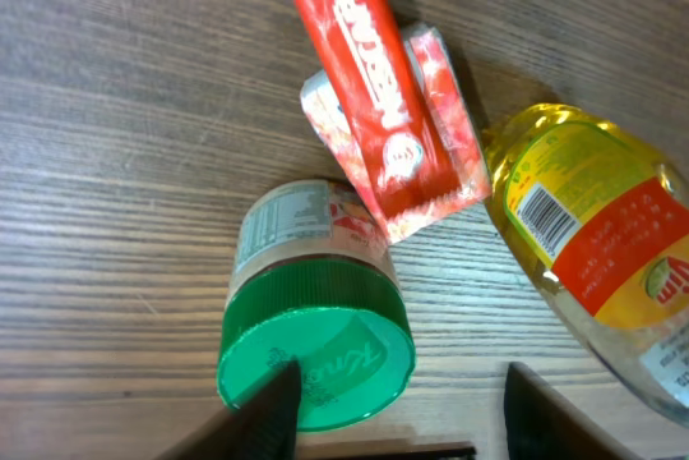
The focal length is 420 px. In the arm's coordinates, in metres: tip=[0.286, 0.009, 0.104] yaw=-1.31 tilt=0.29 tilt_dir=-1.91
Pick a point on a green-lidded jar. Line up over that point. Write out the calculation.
Green-lidded jar: at (317, 308)
Where the gripper would land: (350, 196)
Offset right in the image: about -0.018 m
Offset up in the image: about -0.005 m
Image right, in the arm's axes = (cos(yaw), sin(yaw)) = (cos(-1.31), sin(-1.31)) = (0.258, -0.966)
Image up, in the arm's axes = (-sin(yaw), cos(yaw)) = (0.966, 0.258)
Move = offset right * image right + offset up * image up = -0.018 * (0.258, -0.966) + (-0.005) * (0.966, 0.258) = (-0.009, 0.016) m
Target = tip + move = (0.286, 0.009) + (-0.009, 0.016) = (0.277, 0.025) m
Distance to move = sqrt((-0.009)^2 + 0.016^2) = 0.018 m
Lined up before moving (within 0.02 m)? 0.018 < 0.02, so yes
